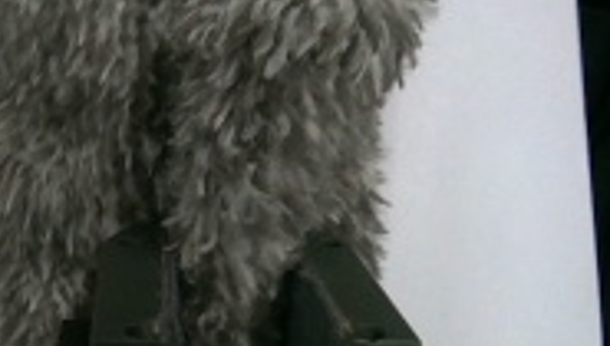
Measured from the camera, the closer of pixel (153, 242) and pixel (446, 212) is pixel (153, 242).
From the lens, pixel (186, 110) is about 9.7 centimetres away.
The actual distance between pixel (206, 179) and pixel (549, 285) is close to 14.0 centimetres.
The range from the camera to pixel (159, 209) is 10.6 centimetres.
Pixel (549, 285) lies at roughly 20.8 centimetres from the camera.
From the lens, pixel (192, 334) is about 9.4 centimetres away.
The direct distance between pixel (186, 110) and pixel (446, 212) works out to 12.6 centimetres.
